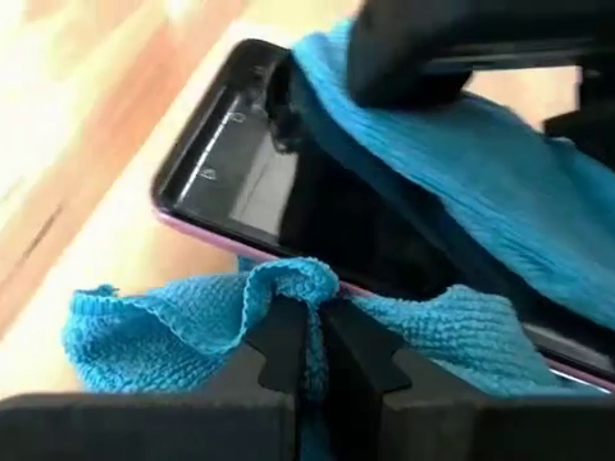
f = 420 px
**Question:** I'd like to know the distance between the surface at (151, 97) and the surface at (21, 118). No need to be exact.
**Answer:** about 5 centimeters

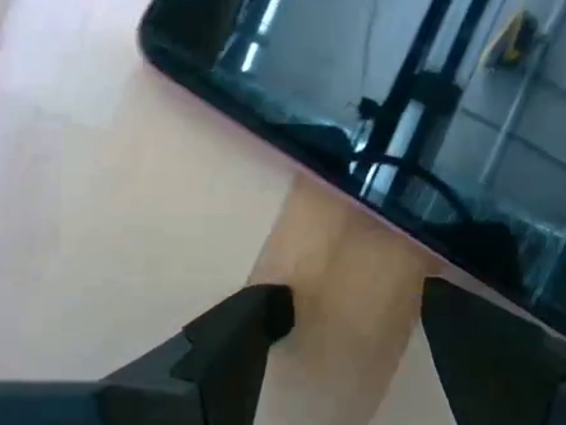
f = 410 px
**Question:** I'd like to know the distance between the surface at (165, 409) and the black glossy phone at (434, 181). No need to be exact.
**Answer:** about 9 centimeters

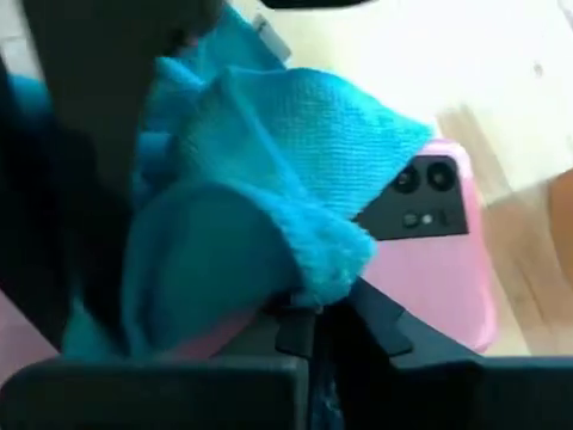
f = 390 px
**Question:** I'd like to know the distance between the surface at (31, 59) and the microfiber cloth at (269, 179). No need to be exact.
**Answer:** about 10 centimeters

